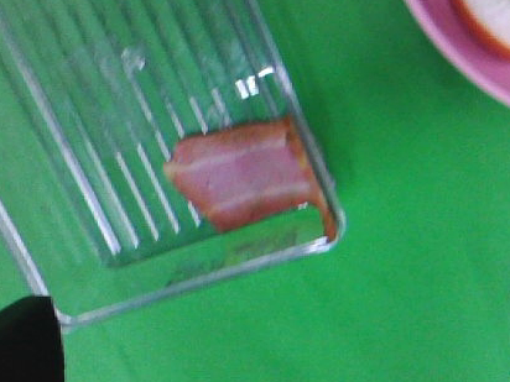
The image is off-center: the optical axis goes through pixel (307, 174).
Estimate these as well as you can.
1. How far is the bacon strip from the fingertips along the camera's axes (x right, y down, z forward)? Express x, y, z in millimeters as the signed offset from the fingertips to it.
(-29, -32, 160)
